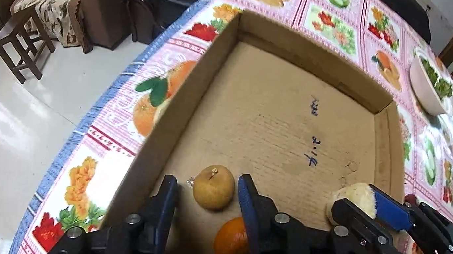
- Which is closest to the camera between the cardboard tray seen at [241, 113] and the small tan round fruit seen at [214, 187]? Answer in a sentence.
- Between the cardboard tray seen at [241, 113] and the small tan round fruit seen at [214, 187], the one that comes first in depth is the small tan round fruit.
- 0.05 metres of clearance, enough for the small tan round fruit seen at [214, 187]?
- yes
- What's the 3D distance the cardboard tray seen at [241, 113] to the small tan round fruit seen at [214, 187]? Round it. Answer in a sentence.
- The cardboard tray seen at [241, 113] and the small tan round fruit seen at [214, 187] sit about 0.07 metres from each other.
